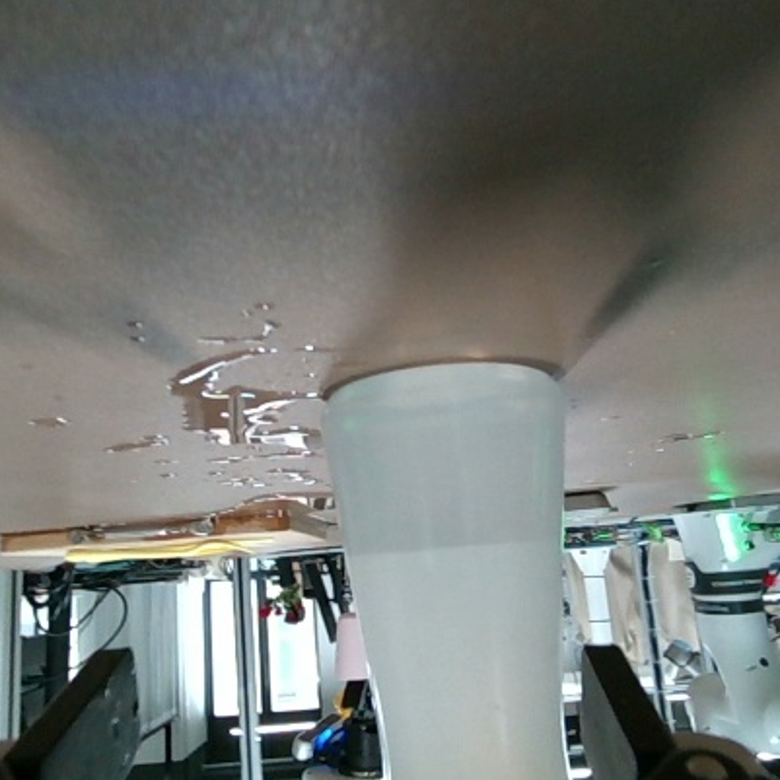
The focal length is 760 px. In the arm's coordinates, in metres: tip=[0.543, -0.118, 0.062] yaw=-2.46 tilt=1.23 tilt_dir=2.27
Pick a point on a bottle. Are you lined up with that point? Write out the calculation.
Bottle: pixel (448, 574)
Going straight down, the gripper lands at: (345, 355)
Offset right in the picture: about 0.021 m
Offset up in the picture: about -0.018 m
Picture right, in the arm's axes = (cos(yaw), sin(yaw)) = (cos(-2.46), sin(-2.46)) = (-0.777, -0.630)
Picture up, in the arm's axes = (-sin(yaw), cos(yaw)) = (0.630, -0.777)
Move = offset right * picture right + offset up * picture up = 0.021 * (-0.777, -0.630) + (-0.018) * (0.630, -0.777) = (-0.028, 0.001) m
New position = tip + move = (0.543, -0.118) + (-0.028, 0.001) = (0.515, -0.117) m
Length of the move = sqrt((-0.028)^2 + 0.001^2) = 0.028 m
Lined up (within 0.02 m)? 0.028 >= 0.02, so no
